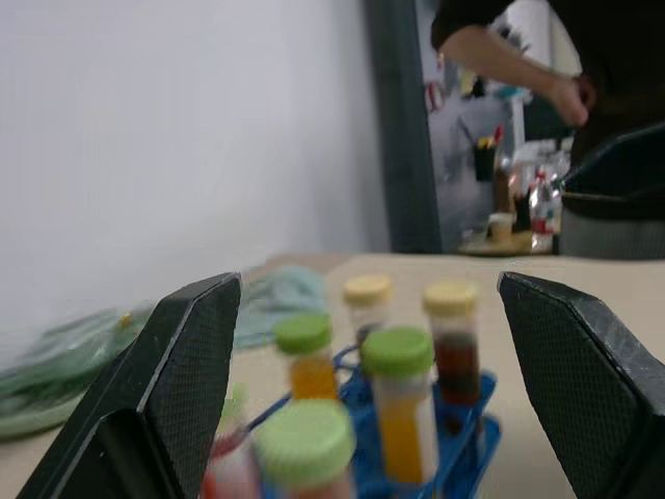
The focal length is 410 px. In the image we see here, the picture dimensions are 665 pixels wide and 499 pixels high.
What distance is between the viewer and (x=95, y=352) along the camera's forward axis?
17.36 inches

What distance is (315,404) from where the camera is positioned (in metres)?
0.157

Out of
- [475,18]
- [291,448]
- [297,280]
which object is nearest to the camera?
[291,448]

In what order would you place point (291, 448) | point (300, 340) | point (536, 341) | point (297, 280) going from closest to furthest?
point (536, 341) → point (291, 448) → point (300, 340) → point (297, 280)

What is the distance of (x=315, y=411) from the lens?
15.3cm

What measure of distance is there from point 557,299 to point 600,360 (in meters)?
0.015

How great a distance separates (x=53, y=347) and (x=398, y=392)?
1.419 feet

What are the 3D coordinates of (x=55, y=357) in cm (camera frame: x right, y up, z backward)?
(-28.6, -11.1, -41.4)

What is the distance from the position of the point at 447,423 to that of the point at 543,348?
189 millimetres

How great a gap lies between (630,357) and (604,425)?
1.2 centimetres

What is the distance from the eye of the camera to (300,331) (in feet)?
0.763

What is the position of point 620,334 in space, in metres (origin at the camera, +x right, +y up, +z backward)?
(0.048, -0.014, -0.067)

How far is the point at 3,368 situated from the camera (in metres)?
0.430

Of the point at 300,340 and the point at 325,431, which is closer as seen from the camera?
the point at 325,431

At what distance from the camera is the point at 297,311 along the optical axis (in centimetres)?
54.1

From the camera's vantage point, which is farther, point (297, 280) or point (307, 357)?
point (297, 280)

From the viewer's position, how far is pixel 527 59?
767mm

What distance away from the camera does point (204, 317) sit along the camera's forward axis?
0.078m

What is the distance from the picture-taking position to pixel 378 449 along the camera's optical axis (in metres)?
0.234

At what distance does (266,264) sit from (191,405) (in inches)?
31.35

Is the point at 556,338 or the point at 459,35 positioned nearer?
the point at 556,338

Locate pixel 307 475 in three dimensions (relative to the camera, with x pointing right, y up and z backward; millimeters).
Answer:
(-9, -76, -135)
